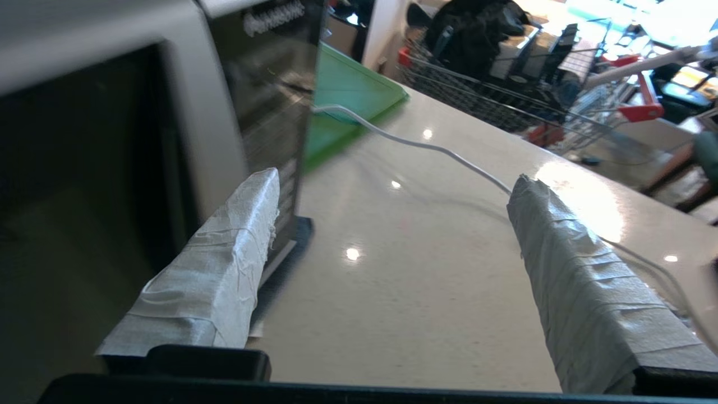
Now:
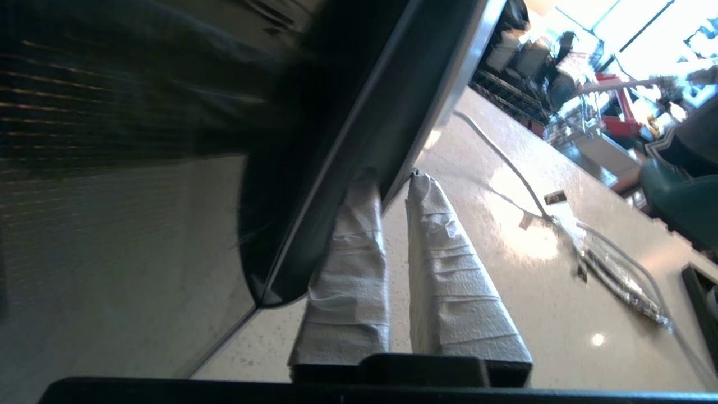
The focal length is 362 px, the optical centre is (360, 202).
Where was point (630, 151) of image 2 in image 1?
[685, 124]
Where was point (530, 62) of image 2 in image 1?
[535, 63]
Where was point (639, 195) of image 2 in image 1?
[695, 173]
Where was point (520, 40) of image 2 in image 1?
[519, 47]
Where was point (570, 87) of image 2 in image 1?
[577, 84]
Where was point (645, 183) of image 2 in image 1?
[700, 158]
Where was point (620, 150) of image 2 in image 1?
[670, 125]
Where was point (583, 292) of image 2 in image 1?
hidden
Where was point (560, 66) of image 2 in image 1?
[561, 66]
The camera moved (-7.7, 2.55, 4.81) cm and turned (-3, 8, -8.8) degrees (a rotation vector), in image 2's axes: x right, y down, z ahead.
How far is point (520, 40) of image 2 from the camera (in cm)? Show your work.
Same point in image 1: (519, 47)
Lens distortion: small
Corrected for the turn = (519, 47) rotated by (3, -8, 8.8) degrees = (487, 55)
Shift in x = 487 − 520 = -33 px
Pixels from centre = 487 − 360 = 127 px
Depth = (focal length × move right − pixels from centre × move ahead) / shift = (362 × (-7.7) − 127 × 4.81) / (-33) = (-2787.4 − 610.87) / (-33) = -3398.27 / (-33) = 103.0 cm
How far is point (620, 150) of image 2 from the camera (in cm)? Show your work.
Same point in image 1: (670, 125)
Lens distortion: small
Corrected for the turn = (670, 125) rotated by (3, -8, 8.8) degrees = (602, 154)
Shift in x = 602 − 620 = -18 px
Pixels from centre = 602 − 360 = 242 px
Depth = (focal length × move right − pixels from centre × move ahead) / shift = (362 × (-7.7) − 242 × 4.81) / (-18) = (-2787.4 − 1164.02) / (-18) = -3951.42 / (-18) = 219.5 cm
